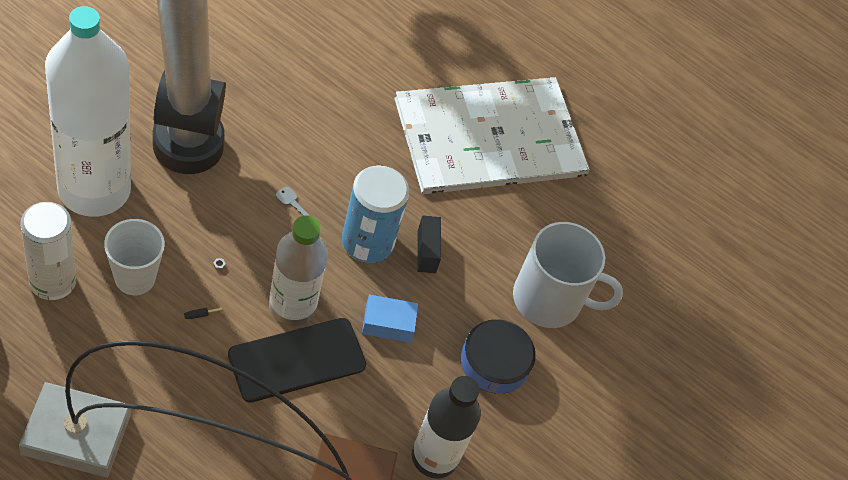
What is the true 3D distance from the block seen at 390,318 to the can seen at 498,356? Use a full sentence.
The real-world distance between the block seen at 390,318 and the can seen at 498,356 is approximately 0.4ft.

How far is the bottle seen at 447,428 from me, looking through this camera? Use a full sentence.
From the viewpoint of this photo, the bottle seen at 447,428 is 4.7ft away.

Report the depth value at the mug seen at 565,263. Use a full sentence.
Along the camera's viewing axis, the mug seen at 565,263 is 5.5ft out.

Check: the can seen at 498,356 nearer than 3ft to camera? Reply YES or NO.
NO

I want to know how far the block seen at 390,318 is from the camera. Use a full sentence.
From the lens, the block seen at 390,318 is about 5.3ft away.

